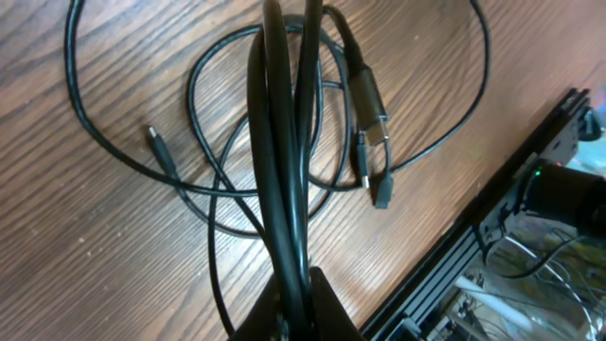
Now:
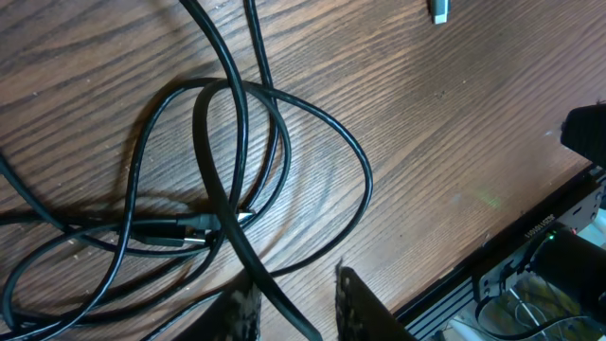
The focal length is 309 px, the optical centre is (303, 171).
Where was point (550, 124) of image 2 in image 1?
[510, 66]
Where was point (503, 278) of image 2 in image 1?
[501, 221]
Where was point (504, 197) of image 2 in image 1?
[484, 144]
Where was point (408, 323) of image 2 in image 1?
[420, 282]
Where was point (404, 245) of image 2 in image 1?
[399, 205]
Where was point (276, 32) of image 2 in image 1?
[232, 16]
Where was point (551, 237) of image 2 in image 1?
[537, 173]
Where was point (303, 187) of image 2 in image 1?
hidden
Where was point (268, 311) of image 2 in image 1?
hidden
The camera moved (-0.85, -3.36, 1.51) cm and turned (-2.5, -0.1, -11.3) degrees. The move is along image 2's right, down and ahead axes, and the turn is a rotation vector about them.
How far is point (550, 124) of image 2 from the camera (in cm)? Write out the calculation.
In image 1: (510, 66)
Lens distortion: small
With the camera's turn undone = (510, 66) rotated by (2.5, 0.1, 11.3) degrees = (532, 94)
Shift in y = 94 − 124 = -30 px
Pixels from centre = 94 − 171 = -77 px
Depth = (focal length × move down − pixels from centre × move ahead) / shift = (309 × (-3.36) − (-77) × 1.51) / (-30) = (-1038.24 − (-116.27)) / (-30) = -921.97 / (-30) = 30.7 cm
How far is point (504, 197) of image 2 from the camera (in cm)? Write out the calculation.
In image 1: (484, 144)
Lens distortion: small
With the camera's turn undone = (484, 144) rotated by (2.5, 0.1, 11.3) degrees = (488, 167)
Shift in y = 167 − 197 = -30 px
Pixels from centre = 167 − 171 = -4 px
Depth = (focal length × move down − pixels from centre × move ahead) / shift = (309 × (-3.36) − (-4) × 1.51) / (-30) = (-1038.24 − (-6.04)) / (-30) = -1032.2 / (-30) = 34.4 cm
